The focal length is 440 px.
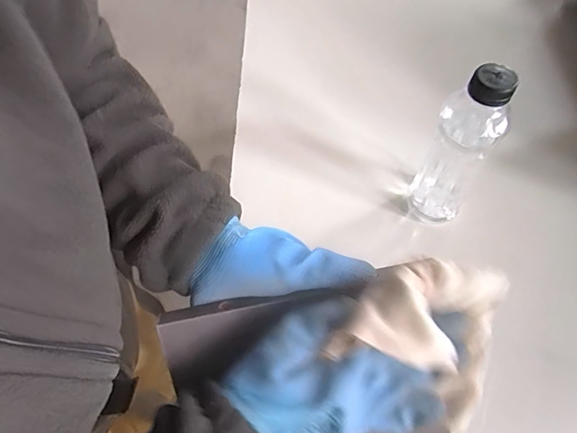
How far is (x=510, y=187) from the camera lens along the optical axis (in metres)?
0.613

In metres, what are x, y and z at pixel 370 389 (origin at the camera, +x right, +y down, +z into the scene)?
(0.054, 0.114, 0.294)

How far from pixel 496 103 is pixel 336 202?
0.847 feet

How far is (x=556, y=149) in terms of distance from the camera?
635mm

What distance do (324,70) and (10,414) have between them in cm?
70.2

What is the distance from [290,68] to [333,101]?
0.378ft

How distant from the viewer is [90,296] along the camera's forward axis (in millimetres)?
232

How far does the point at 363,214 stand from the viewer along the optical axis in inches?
23.75

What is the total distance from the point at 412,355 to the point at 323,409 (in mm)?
63

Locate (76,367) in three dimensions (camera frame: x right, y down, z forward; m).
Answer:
(-0.105, 0.075, 0.221)

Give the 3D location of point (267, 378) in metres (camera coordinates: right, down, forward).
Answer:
(-0.013, 0.099, 0.272)

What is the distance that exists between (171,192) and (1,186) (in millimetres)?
107

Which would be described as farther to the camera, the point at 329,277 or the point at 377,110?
the point at 377,110

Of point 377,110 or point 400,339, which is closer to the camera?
point 400,339

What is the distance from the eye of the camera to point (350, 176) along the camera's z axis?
62.6 centimetres

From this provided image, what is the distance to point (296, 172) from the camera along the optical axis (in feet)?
2.098

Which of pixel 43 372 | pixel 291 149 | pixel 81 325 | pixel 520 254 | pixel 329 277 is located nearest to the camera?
pixel 43 372

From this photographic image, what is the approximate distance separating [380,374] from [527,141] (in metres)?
0.492

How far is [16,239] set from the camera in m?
0.208

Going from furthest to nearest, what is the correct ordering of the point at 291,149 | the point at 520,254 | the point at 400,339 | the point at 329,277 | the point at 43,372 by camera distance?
the point at 291,149
the point at 520,254
the point at 329,277
the point at 400,339
the point at 43,372

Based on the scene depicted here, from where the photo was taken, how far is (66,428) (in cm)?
21.7

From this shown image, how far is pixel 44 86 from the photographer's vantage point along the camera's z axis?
223 millimetres

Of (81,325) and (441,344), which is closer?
(81,325)
